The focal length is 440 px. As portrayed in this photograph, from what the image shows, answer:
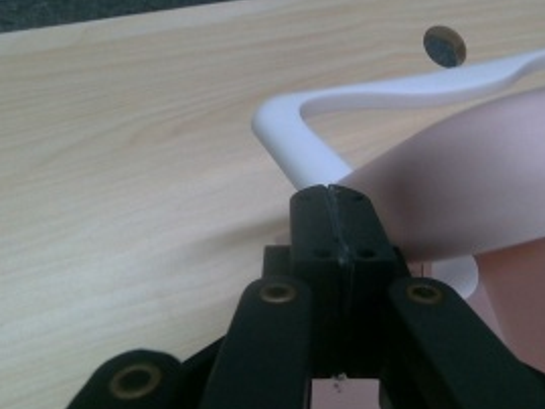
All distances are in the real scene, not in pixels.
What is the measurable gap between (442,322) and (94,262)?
0.300 m

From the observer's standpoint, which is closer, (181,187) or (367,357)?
(367,357)

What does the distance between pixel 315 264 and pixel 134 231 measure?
0.276 m

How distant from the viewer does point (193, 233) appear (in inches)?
13.47

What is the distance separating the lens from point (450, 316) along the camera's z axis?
6.7 centimetres

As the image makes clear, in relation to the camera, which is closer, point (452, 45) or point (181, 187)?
point (181, 187)

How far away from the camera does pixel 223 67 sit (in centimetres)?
38.0

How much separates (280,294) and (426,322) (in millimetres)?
23

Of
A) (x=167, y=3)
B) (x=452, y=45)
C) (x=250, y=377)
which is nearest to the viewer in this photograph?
(x=250, y=377)

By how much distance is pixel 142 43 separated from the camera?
370mm

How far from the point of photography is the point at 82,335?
1.015ft

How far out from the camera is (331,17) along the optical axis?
1.365 ft

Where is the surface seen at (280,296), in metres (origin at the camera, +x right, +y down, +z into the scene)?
(0.001, 0.015, 0.072)

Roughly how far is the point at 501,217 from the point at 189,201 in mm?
283

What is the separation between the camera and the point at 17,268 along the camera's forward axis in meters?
0.310

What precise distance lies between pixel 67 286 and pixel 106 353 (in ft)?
0.178

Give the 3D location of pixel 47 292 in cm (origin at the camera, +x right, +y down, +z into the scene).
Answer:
(-15.7, 6.1, 31.1)

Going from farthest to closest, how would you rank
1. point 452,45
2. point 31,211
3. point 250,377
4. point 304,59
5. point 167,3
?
point 167,3, point 452,45, point 304,59, point 31,211, point 250,377

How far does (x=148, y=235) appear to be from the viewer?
33.5 centimetres

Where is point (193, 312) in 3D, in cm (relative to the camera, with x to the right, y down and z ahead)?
(-5.8, 8.0, 32.9)

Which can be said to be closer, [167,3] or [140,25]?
[140,25]

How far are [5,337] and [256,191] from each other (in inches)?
8.00

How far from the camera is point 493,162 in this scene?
0.276 feet
